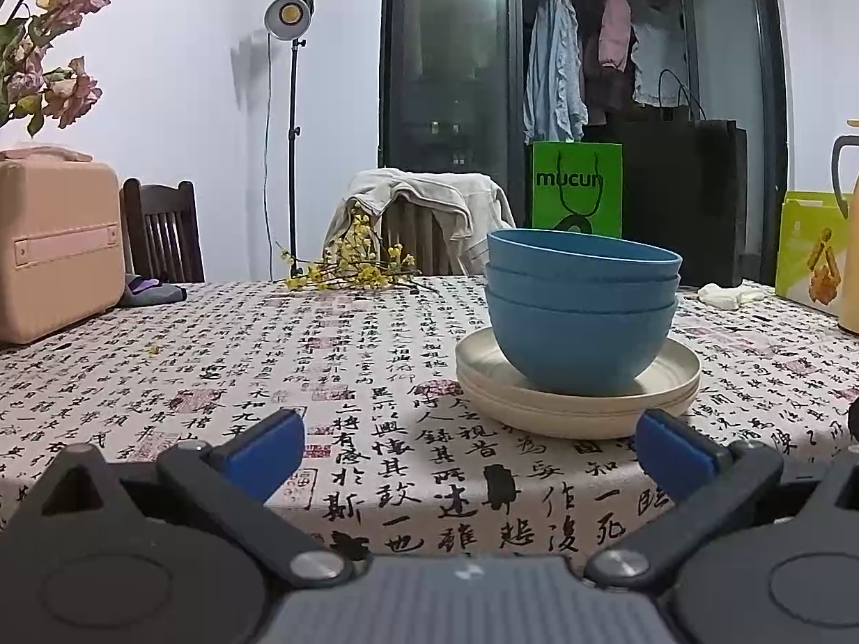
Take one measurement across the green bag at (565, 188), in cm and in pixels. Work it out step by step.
Physical span ≈ 18.3 cm
Edges: (529, 188), (622, 190)
Span in the image = √((622 - 529)² + (190 - 188)²) = 93 px
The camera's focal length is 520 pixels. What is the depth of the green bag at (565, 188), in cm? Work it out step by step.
Distance = focal length × physical span / span in the image = 520 × 18.3 / 93 = 102.3 cm
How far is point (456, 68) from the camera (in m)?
2.451
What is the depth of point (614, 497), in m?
0.304
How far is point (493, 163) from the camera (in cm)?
255.3
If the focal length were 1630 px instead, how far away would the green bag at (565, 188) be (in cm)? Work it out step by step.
Distance = focal length × physical span / span in the image = 1630 × 18.3 / 93 = 320.7 cm
